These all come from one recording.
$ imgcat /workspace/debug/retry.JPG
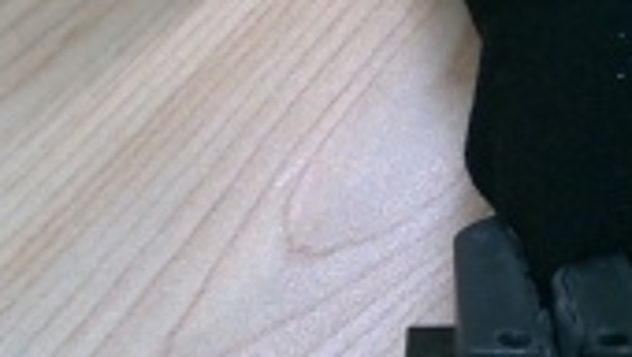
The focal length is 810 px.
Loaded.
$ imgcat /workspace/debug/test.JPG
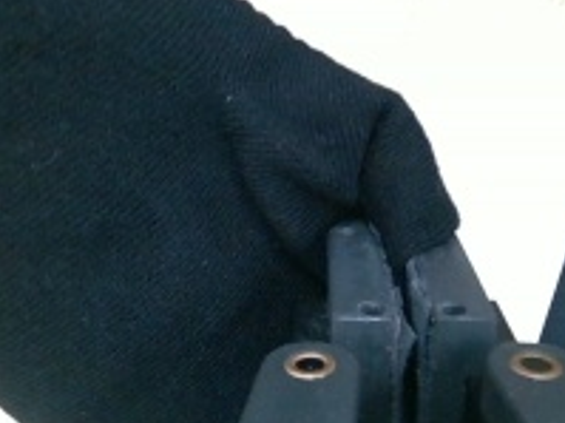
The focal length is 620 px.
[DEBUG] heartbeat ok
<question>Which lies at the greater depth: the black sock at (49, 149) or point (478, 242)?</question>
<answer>point (478, 242)</answer>
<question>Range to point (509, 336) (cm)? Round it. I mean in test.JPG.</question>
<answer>8 cm</answer>
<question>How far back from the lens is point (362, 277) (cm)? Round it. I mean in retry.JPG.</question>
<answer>13 cm</answer>
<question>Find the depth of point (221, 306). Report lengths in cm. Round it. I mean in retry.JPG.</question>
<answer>13 cm</answer>
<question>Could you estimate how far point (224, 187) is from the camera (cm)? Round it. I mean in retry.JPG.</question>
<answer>14 cm</answer>
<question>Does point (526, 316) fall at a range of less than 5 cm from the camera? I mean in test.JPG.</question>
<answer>nope</answer>
